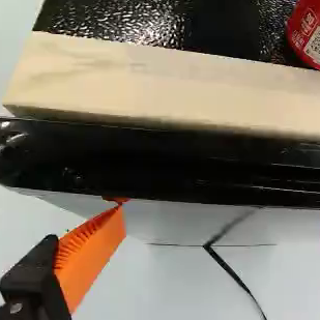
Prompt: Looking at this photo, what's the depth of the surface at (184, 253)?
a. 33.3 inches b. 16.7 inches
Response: a. 33.3 inches

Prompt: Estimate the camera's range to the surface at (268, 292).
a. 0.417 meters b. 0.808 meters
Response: b. 0.808 meters

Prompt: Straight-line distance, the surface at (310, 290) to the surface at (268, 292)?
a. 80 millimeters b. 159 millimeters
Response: b. 159 millimeters

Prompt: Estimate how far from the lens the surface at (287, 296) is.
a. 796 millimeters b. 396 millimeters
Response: a. 796 millimeters

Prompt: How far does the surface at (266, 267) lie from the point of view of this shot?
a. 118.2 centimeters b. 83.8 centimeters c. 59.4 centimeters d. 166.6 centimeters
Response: b. 83.8 centimeters

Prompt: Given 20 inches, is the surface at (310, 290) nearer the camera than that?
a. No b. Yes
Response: a. No

